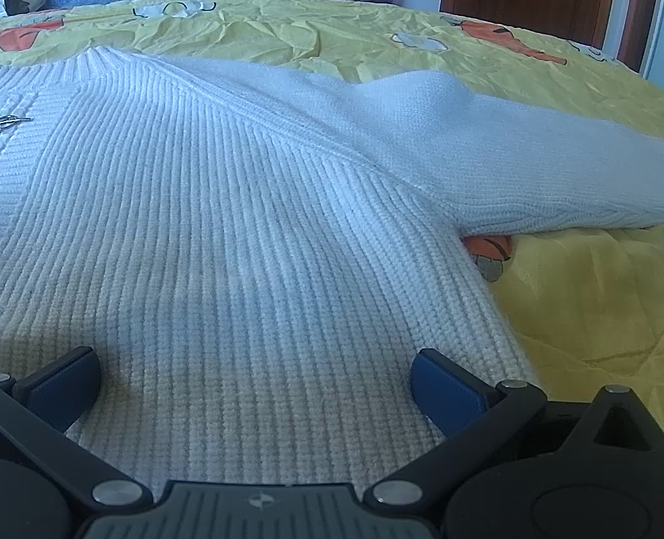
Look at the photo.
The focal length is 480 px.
The range from the camera to the spot at (x=343, y=167) is 220 millimetres.
The range from the camera to the spot at (x=659, y=343) is 170 millimetres.
The range from the camera to the spot at (x=308, y=175) is 218 millimetres.
The range from the camera to the spot at (x=371, y=150) is 238 millimetres.
The range from the camera to the spot at (x=499, y=241) is 208 millimetres.
The range from the camera to the spot at (x=385, y=162) is 230 millimetres.
The camera sees the spot at (x=302, y=407) at a depth of 133 millimetres.
